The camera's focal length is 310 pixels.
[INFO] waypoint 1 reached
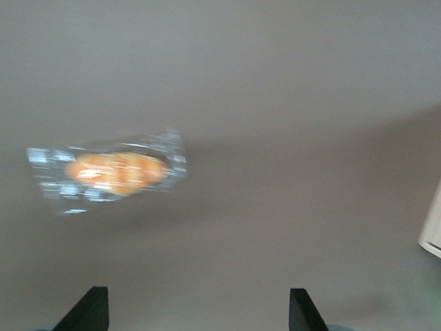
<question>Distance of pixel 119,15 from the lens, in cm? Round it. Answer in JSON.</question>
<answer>{"estimate_cm": 43}</answer>
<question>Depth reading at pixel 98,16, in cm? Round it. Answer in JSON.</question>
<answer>{"estimate_cm": 43}</answer>
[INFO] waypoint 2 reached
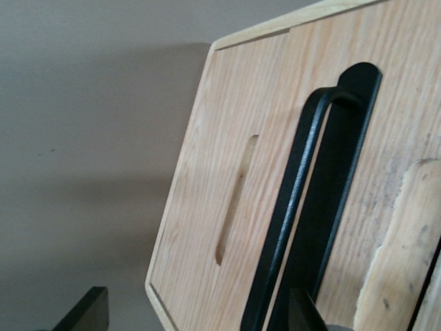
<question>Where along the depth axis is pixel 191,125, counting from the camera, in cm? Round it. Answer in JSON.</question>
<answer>{"estimate_cm": 39}</answer>
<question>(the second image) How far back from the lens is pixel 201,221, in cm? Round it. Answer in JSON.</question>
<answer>{"estimate_cm": 32}</answer>
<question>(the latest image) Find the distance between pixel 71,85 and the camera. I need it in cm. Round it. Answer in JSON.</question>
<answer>{"estimate_cm": 33}</answer>
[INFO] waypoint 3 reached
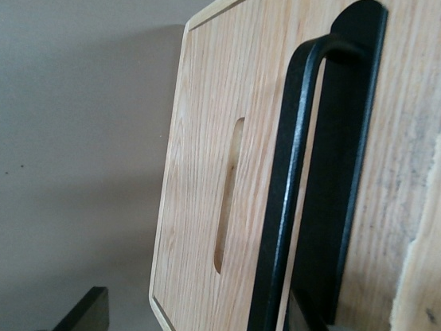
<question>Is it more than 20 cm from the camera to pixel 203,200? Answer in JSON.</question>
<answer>{"estimate": true}</answer>
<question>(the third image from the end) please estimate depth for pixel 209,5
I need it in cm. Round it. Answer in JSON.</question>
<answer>{"estimate_cm": 46}</answer>
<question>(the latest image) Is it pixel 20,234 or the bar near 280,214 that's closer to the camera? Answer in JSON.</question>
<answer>{"estimate": "bar near 280,214"}</answer>
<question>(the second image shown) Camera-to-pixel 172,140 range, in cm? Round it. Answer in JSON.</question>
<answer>{"estimate_cm": 39}</answer>
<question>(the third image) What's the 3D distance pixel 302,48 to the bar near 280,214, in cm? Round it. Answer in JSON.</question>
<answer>{"estimate_cm": 7}</answer>
